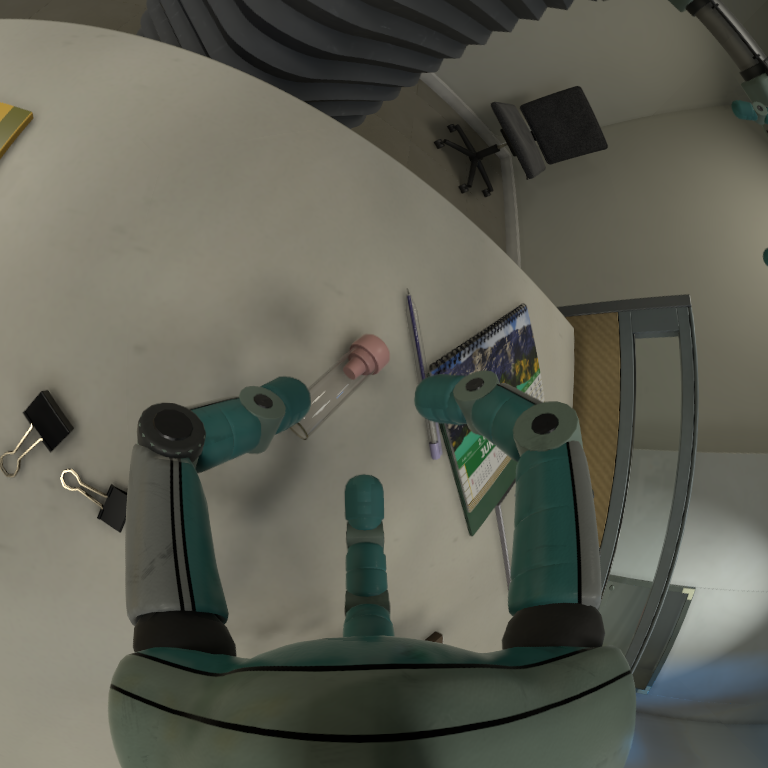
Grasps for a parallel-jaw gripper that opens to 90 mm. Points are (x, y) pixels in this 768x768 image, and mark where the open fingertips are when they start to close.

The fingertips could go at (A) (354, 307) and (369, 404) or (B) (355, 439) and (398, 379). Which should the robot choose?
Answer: A

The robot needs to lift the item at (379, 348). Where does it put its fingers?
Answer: [[352, 320], [359, 394]]

